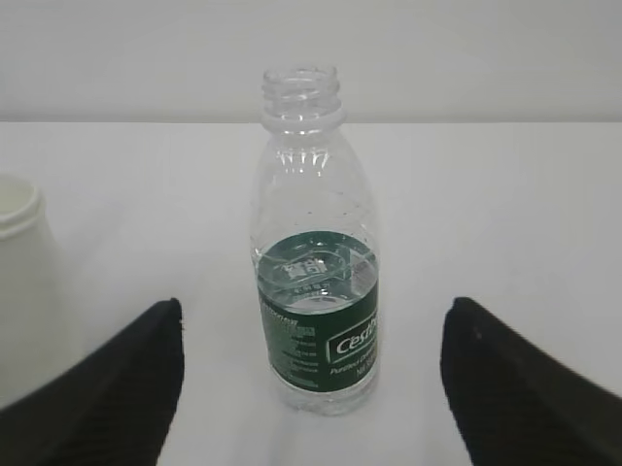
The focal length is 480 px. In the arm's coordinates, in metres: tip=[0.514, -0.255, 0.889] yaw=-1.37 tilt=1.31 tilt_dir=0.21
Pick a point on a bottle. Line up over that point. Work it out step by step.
Bottle: pixel (314, 248)
Spot straight below the gripper: below the picture
Error right in the picture ≈ 0.002 m
Error up in the picture ≈ 0.071 m
Picture right, in the arm's axes = (cos(yaw), sin(yaw)) = (cos(-1.37), sin(-1.37)) = (0.199, -0.980)
Picture up, in the arm's axes = (-sin(yaw), cos(yaw)) = (0.980, 0.199)
Move = error right × picture right + error up × picture up = 0.002 × (0.199, -0.980) + 0.071 × (0.980, 0.199) = (0.070, 0.012) m
Target = tip + move = (0.514, -0.255) + (0.070, 0.012) = (0.584, -0.243) m
Length of the move = √(0.070² + 0.012²) = 0.071 m
Lined up already (within 0.02 m)? 0.071 ≥ 0.02, so no
